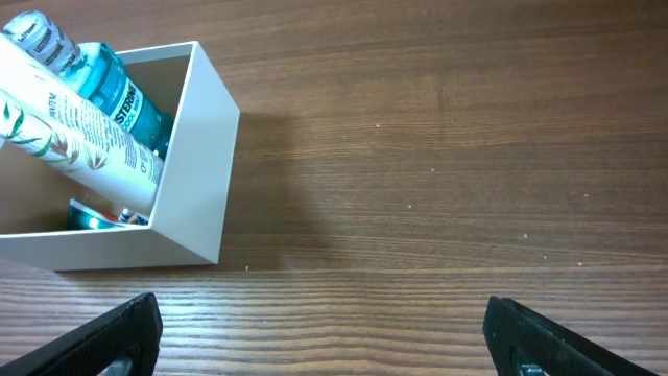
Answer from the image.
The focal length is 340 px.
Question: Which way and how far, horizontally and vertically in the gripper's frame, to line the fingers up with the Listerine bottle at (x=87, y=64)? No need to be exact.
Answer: left: 8 in and up: 2 in

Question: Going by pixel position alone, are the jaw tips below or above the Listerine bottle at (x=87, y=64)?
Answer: below

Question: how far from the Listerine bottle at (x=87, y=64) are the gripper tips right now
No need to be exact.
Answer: 12 in

